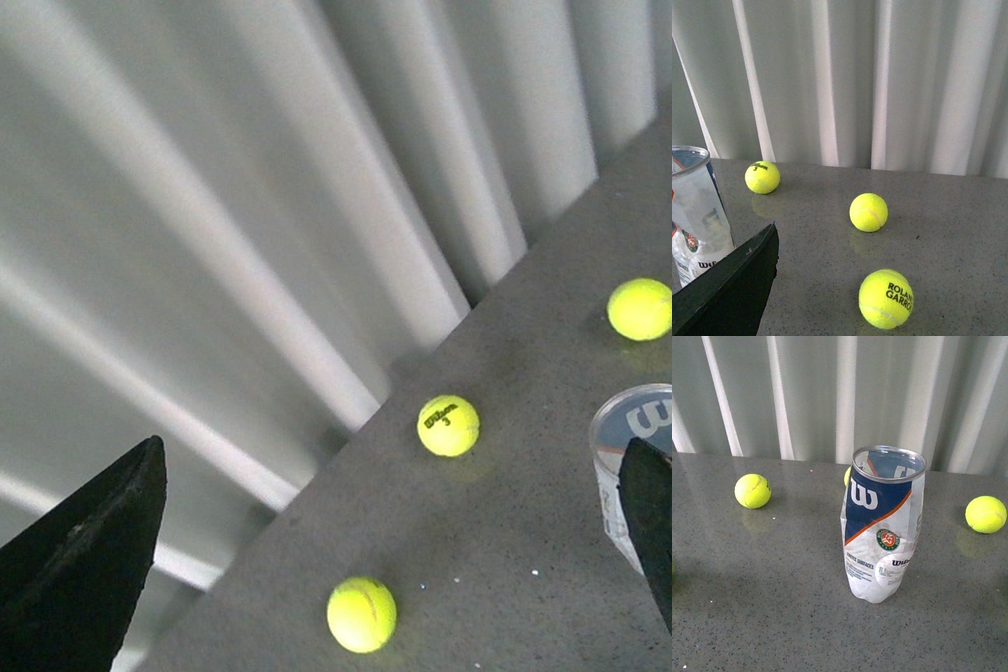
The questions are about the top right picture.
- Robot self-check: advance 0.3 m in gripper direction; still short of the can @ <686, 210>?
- Nope.
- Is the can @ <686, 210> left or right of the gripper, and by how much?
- My estimate is 0.179 m left.
